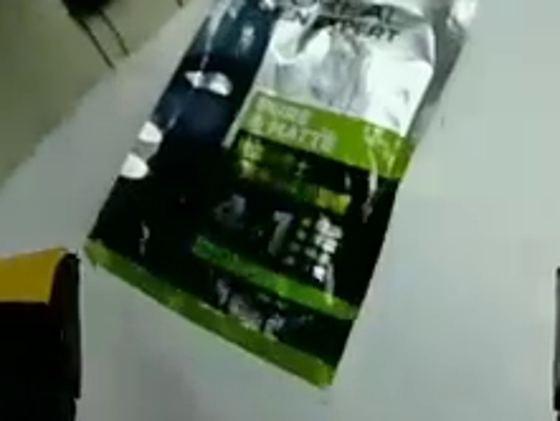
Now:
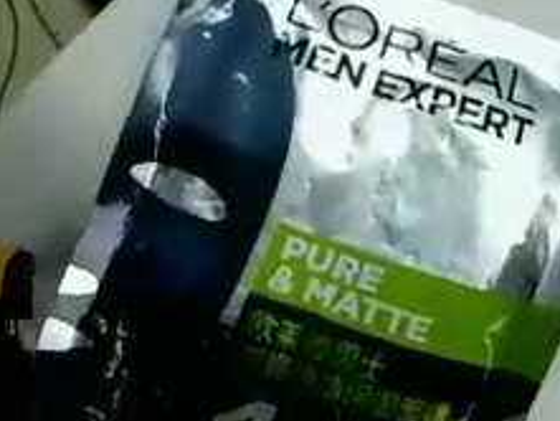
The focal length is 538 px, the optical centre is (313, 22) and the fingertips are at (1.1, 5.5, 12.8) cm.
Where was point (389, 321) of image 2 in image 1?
[312, 140]
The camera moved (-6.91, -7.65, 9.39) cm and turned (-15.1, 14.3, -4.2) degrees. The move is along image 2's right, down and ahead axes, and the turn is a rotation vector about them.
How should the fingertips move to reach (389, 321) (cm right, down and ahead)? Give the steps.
Same point in image 1: (312, 140)
Lens distortion: too large to triangulate
Depth ≈ 10.5 cm
Right of the camera ≈ 1.7 cm
Down from the camera ≈ 6.6 cm
Offset = (right, down, depth) - fingertips = (1.7, 6.6, 10.5) - (1.1, 5.5, 12.8) = (0.6, 1.1, -2.3) cm
If I closed now, would that point be between the fingertips? maybe
